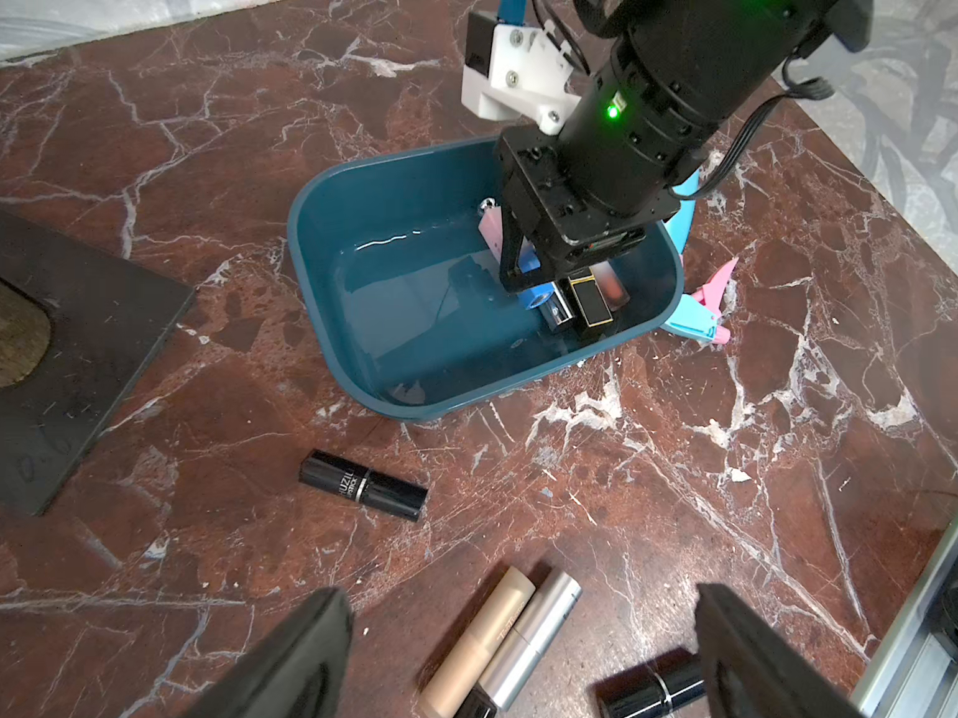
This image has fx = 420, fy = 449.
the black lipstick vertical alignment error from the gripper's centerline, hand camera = 189 mm down
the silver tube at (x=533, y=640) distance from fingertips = 176 mm
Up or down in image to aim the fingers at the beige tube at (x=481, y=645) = down
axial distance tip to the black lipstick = 76 mm
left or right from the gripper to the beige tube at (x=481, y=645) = left
